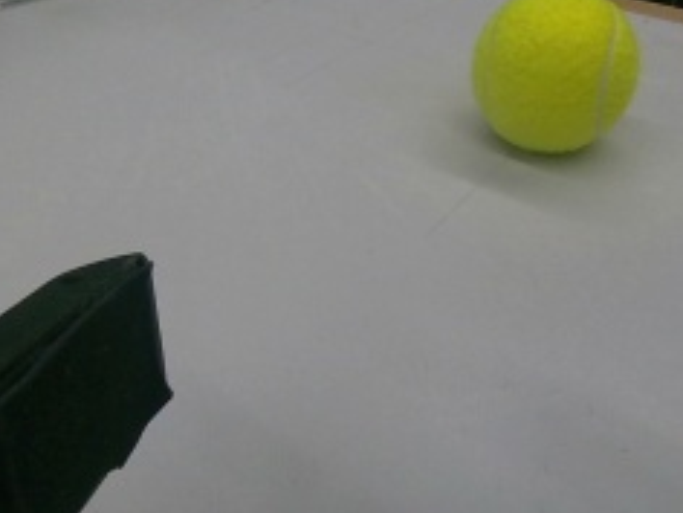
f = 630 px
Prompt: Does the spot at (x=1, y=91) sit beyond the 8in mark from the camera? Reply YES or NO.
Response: YES

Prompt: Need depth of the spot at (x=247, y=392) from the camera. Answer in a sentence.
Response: The photo places the spot at (x=247, y=392) at a depth of 6.8in.

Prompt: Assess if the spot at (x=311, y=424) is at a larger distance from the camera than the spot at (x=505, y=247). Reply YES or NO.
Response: NO

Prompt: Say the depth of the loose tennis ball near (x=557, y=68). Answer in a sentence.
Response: The distance between the lens and the loose tennis ball near (x=557, y=68) is 8.6in.

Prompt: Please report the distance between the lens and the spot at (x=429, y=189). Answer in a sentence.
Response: The camera sees the spot at (x=429, y=189) at a depth of 9.6in.

